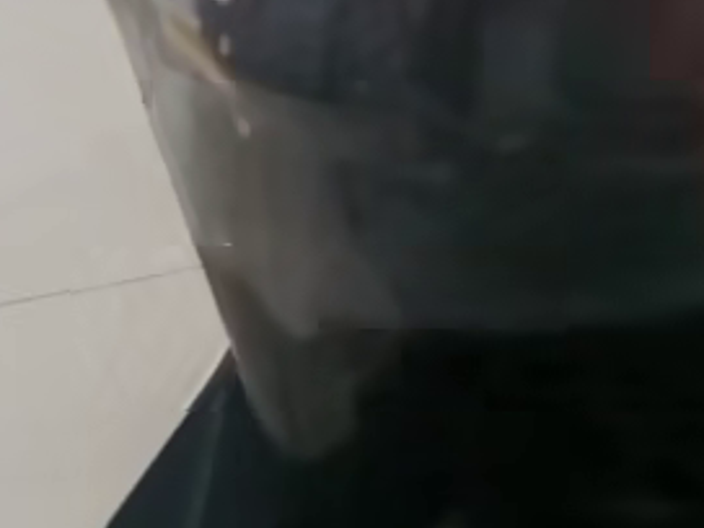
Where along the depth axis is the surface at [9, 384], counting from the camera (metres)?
Its depth is about 0.185m.
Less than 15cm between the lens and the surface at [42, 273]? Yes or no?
No.
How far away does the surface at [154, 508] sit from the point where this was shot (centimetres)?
The depth is 6.8cm.
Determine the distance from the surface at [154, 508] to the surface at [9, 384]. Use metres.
Just about 0.126m.
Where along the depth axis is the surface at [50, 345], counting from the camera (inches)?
I'd estimate 7.5in.
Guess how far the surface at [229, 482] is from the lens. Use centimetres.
It's about 6.9cm away.
